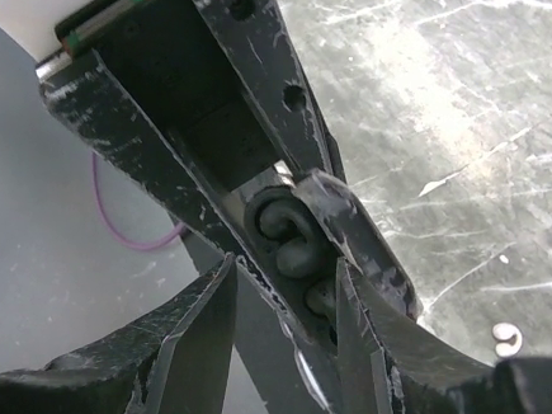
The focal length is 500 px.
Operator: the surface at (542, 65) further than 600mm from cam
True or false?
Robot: False
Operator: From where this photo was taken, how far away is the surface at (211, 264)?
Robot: Roughly 498mm
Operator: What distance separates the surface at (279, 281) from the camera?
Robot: Roughly 170mm
